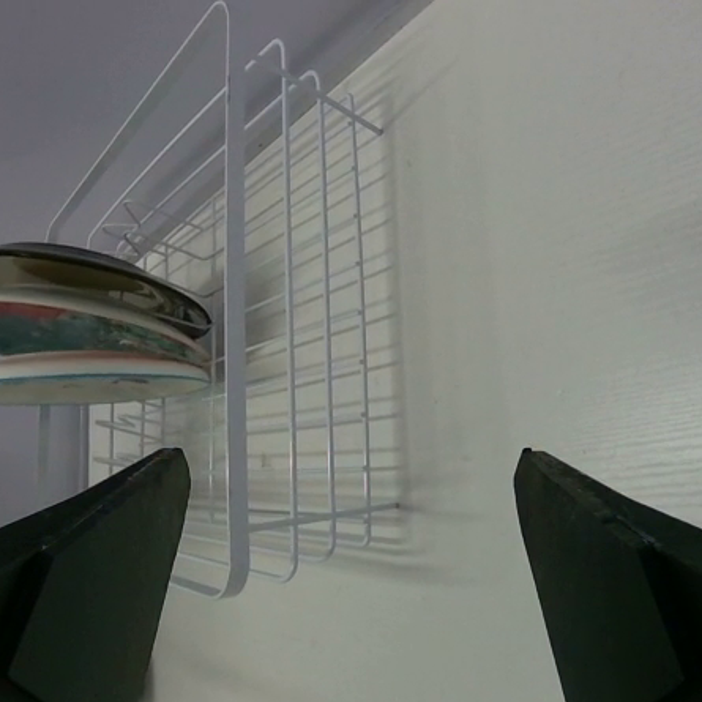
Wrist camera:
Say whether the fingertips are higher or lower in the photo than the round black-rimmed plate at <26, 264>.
lower
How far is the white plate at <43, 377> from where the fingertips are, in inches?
12.2
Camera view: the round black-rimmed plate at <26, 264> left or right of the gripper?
left
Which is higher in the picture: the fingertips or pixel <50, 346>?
pixel <50, 346>
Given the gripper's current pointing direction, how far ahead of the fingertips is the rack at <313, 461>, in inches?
6.0
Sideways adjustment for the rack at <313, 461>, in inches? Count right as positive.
-1.0
